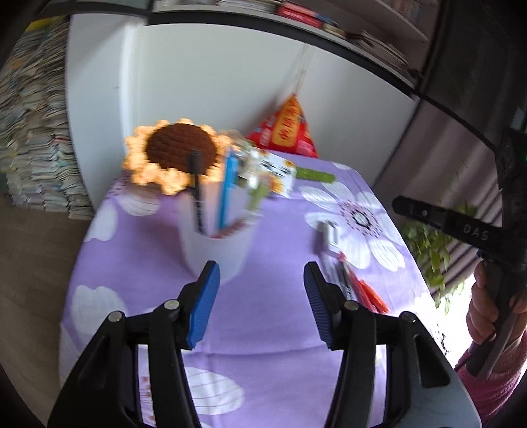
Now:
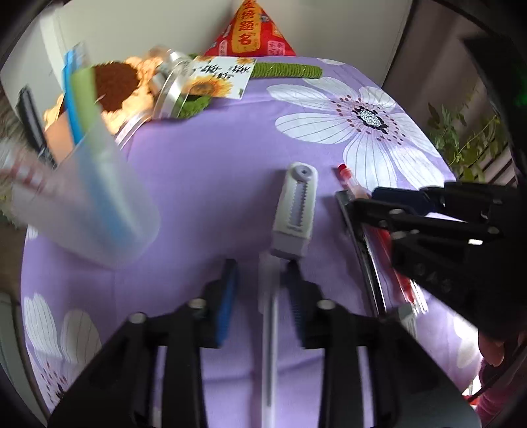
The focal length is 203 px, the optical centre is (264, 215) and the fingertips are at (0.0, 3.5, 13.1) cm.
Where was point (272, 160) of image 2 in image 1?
[302, 241]
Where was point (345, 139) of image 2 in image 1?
[343, 233]
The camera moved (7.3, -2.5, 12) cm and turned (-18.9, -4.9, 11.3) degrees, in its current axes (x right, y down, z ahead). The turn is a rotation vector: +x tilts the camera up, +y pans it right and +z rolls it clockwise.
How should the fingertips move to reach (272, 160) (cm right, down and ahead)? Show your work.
In image 1: (302, 241)
Lens distortion: small
Without the rotation = (302, 241) rotated by (18.9, 4.9, -11.3) degrees = (319, 163)
Parallax in x = 319 - 272 = 47 px
Pixels from centre = 319 - 264 = 55 px
Depth = (focal length * move right - pixels from centre * move ahead) / parallax = (203 * 7.3 - 55 * 12) / 47 = (1481.9 - 660) / 47 = 821.9 / 47 = 17.5 cm
Right of the camera = (x - centre x) * depth / focal length = (272 - 264) * 17.5 / 203 = 0.7 cm
Down from the camera = (y - centre y) * depth / focal length = (160 - 215) * 17.5 / 203 = -4.7 cm
From the fingertips = (right, down, depth) - fingertips = (0.7, -4.7, 17.5) - (0.0, 3.5, 13.1) = (0.7, -8.2, 4.4) cm
If I closed now, would that point be between the fingertips? no
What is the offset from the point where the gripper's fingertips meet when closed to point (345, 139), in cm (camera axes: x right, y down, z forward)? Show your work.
In image 1: (343, 233)
Lens distortion: too large to triangulate
Estimated depth: about 19.1 cm
Right of the camera: about 8.6 cm
Down from the camera: about -7.9 cm
From the fingertips = (right, down, depth) - fingertips = (8.6, -7.9, 19.1) - (0.0, 3.5, 13.1) = (8.6, -11.4, 6.0) cm
If I closed now, would that point be between the fingertips? no
